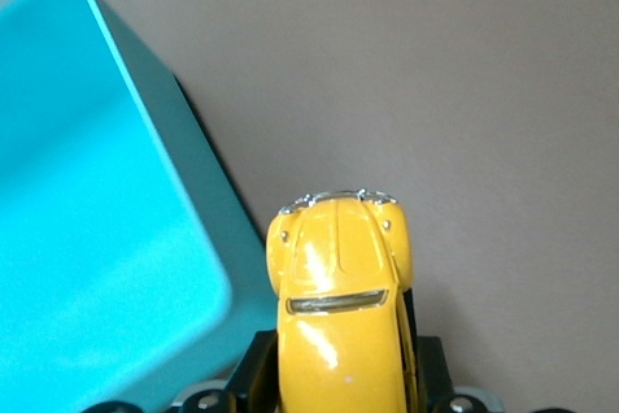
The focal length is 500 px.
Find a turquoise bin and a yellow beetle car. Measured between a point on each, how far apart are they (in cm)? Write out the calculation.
Turquoise bin: pixel (113, 281), depth ≈ 34.0 cm
Yellow beetle car: pixel (339, 255), depth ≈ 15.2 cm
Gap in the image plane ≈ 17.4 cm
Depth gap = 34.0 - 15.2 = 18.8 cm
Distance = √(gap in the image plane² + depth gap²) = √(17.4² + 18.8²) = 25.6 cm
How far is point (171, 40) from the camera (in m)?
0.393
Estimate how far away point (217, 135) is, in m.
0.357
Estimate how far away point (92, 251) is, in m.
0.350
